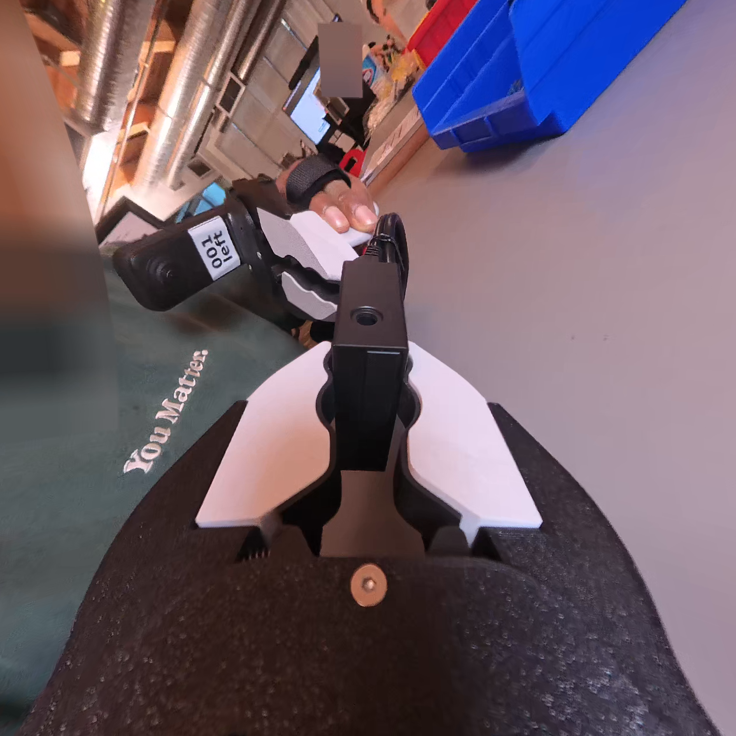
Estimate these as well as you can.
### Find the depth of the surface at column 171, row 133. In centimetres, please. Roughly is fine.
462

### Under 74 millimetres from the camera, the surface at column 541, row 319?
No.

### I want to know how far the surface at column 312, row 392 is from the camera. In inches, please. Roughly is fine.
4

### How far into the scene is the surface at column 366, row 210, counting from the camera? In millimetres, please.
183

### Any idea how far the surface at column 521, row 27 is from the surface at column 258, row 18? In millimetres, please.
7027

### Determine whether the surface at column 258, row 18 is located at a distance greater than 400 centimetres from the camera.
Yes.

